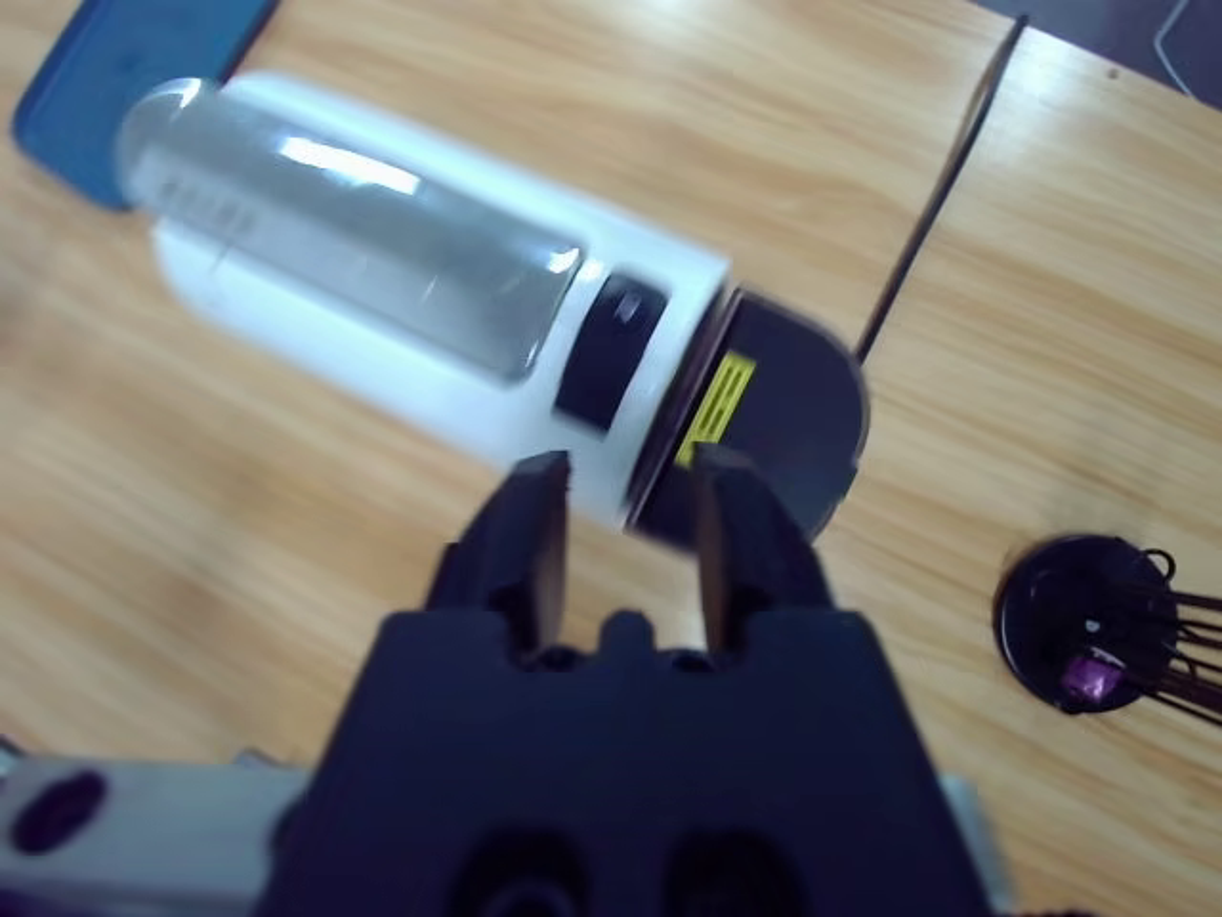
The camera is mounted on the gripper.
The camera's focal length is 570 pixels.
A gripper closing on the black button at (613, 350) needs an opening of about 2 centimetres.
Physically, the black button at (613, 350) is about 5 centimetres in length.
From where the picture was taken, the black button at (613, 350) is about 17 centimetres away.
